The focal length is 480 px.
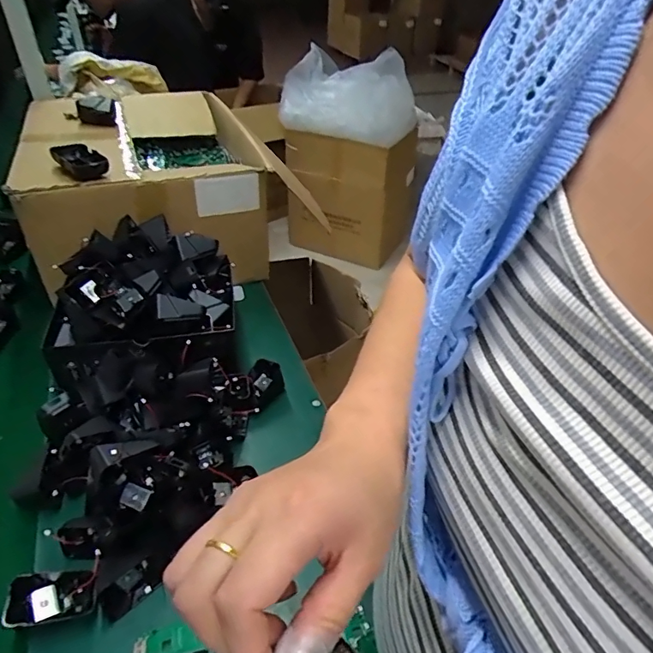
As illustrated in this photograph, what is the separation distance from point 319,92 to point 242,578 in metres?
2.134

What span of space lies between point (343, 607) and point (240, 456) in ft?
1.360

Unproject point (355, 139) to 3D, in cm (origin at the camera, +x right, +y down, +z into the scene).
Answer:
(13.1, -85.7, 218.9)

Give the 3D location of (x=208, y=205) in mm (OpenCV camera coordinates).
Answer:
(-183, -188, 743)

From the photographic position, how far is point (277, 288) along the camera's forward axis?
48.70 inches

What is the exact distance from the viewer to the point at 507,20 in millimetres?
217

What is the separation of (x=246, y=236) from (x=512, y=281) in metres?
0.664

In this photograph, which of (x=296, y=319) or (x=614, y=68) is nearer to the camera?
(x=614, y=68)

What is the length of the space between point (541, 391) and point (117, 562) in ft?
1.394

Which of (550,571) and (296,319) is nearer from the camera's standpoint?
(550,571)

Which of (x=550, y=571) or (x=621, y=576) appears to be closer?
(x=621, y=576)

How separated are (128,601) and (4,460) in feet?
0.849

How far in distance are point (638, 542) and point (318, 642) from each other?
0.119m

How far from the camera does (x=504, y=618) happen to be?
189 millimetres

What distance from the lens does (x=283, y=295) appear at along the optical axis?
1.246 m

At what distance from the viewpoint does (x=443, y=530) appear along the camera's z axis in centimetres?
26.4

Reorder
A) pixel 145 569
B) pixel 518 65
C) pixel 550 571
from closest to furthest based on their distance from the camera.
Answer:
pixel 550 571
pixel 518 65
pixel 145 569

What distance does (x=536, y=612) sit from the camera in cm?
17.6

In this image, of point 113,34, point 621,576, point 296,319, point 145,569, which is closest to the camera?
point 621,576

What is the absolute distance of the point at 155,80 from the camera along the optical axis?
153.8 cm

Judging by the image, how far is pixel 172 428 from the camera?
556 mm

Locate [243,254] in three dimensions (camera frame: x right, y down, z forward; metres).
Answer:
(-0.143, -0.126, 0.829)

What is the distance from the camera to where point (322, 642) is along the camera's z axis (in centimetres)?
18.4
